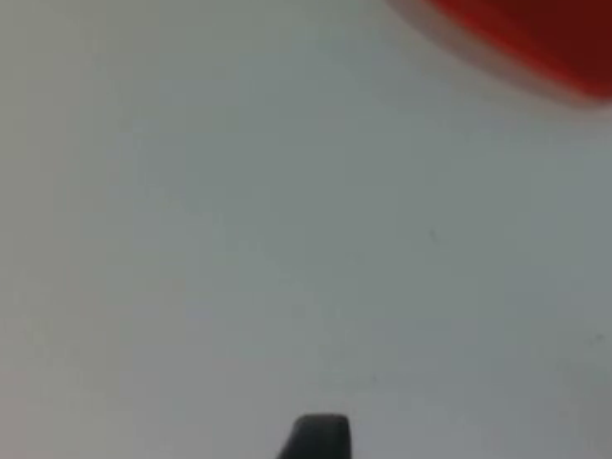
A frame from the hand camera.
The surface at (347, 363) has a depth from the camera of 0.466 m.
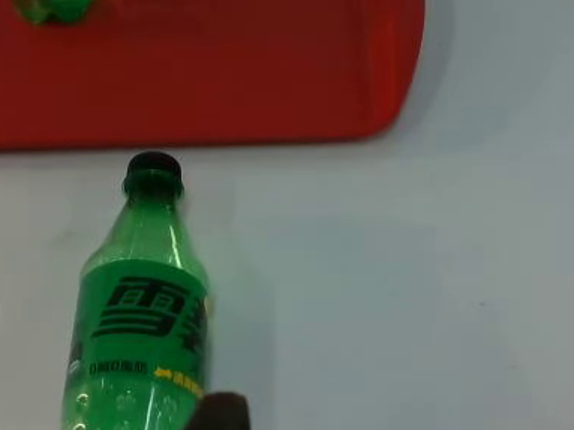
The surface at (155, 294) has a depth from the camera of 0.401 m.
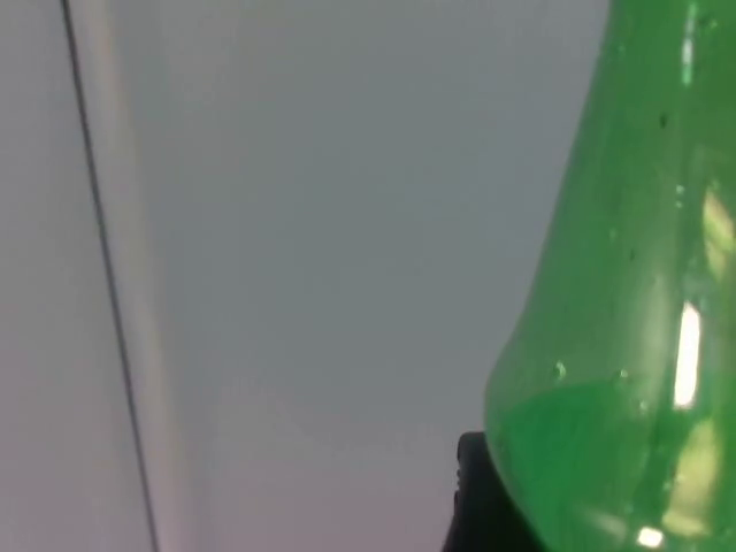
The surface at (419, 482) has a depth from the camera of 0.472 m.
